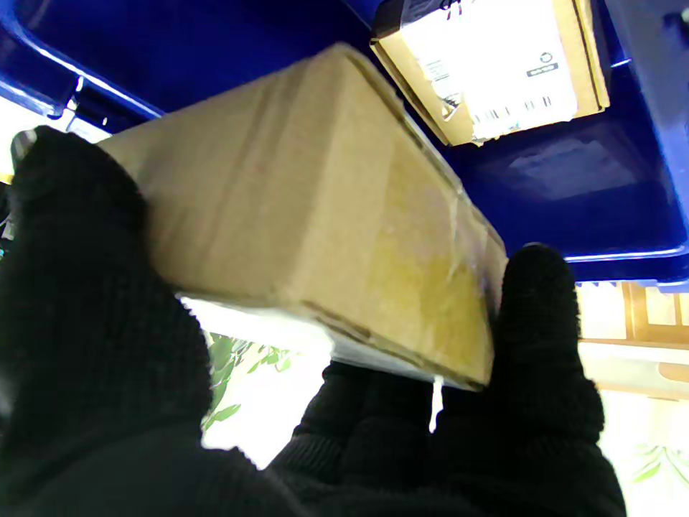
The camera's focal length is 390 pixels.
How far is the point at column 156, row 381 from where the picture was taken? 6.1 cm
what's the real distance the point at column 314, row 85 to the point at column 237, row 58 16.3 cm
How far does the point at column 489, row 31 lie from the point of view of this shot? 20.7 cm
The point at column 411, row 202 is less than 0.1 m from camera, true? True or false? true
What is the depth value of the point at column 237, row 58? 20.7 cm
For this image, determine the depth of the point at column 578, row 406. 9.4 cm
